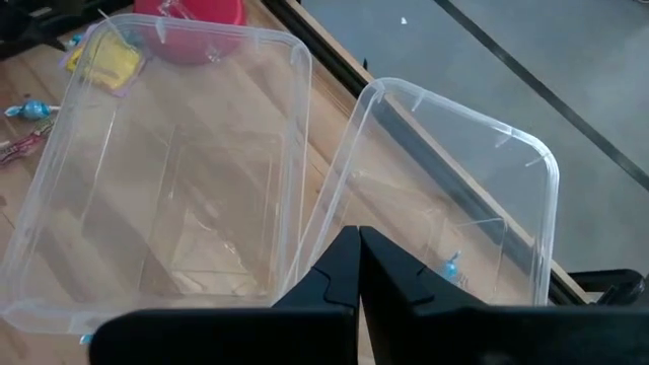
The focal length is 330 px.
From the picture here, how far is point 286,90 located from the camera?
45.1cm

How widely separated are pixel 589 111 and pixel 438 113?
1792 millimetres

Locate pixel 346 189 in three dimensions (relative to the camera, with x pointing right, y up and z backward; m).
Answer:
(0.019, -0.008, -0.413)

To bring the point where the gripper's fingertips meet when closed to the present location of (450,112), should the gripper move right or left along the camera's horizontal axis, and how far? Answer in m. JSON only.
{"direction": "right", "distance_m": 0.097}

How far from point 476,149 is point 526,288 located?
204 mm

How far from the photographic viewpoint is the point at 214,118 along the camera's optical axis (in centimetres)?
42.4

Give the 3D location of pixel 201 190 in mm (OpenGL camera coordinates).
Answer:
(-154, -9, -389)

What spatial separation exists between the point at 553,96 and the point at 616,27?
0.713 meters

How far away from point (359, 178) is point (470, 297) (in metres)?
0.360

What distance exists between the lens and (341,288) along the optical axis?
65 millimetres

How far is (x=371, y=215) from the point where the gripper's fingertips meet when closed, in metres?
0.299

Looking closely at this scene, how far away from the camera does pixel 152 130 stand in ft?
1.335

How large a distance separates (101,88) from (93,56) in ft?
0.145

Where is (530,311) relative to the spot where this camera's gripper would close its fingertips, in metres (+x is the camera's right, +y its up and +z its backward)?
(0.011, 0.005, 0.074)

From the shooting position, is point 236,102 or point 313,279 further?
point 236,102

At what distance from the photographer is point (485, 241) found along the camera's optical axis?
1.351 feet

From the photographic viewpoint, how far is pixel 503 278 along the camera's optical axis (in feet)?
1.307

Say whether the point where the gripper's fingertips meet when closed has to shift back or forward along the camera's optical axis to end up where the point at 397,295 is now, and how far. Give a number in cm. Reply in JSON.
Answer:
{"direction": "back", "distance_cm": 4.6}

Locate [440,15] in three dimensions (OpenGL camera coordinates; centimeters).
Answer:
(57.3, 87.3, -171.0)

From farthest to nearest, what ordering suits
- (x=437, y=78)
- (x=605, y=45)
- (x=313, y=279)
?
(x=605, y=45) → (x=437, y=78) → (x=313, y=279)

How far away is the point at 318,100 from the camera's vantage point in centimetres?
45.2

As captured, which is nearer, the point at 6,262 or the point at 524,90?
the point at 6,262

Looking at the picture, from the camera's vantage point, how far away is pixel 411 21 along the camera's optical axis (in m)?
1.670

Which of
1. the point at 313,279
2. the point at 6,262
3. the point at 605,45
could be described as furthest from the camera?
the point at 605,45

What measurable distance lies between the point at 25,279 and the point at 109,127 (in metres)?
0.184

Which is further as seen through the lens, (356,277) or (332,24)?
(332,24)

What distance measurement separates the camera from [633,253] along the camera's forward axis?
1.382m
